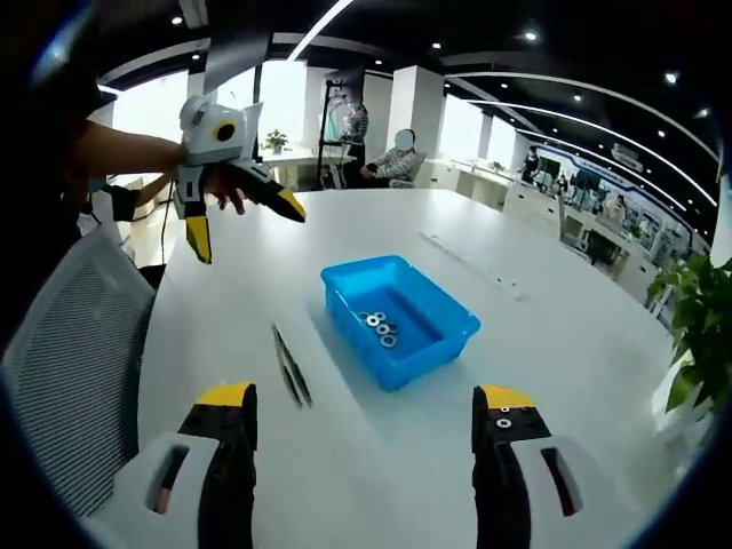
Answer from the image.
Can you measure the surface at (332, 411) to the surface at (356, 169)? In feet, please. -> 8.3 ft
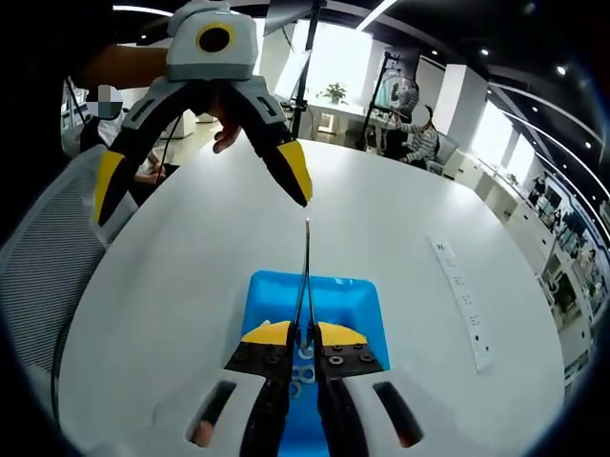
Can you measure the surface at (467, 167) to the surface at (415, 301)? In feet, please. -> 10.9 ft
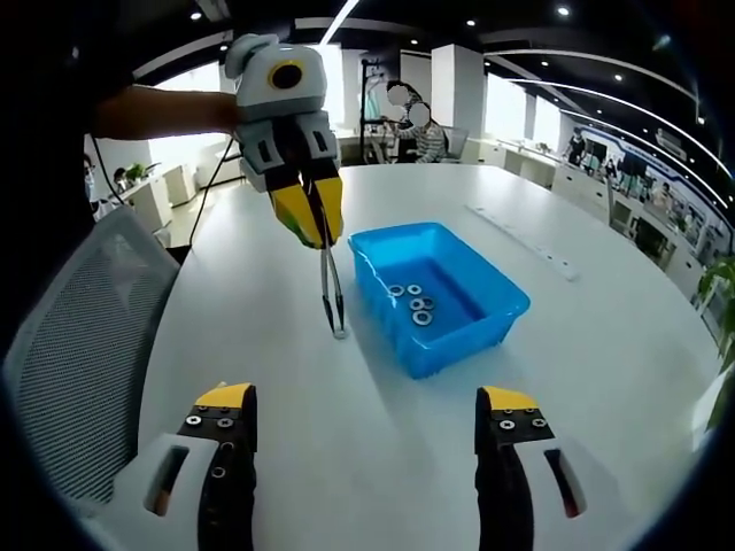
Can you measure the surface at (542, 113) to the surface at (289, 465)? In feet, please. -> 21.2 ft
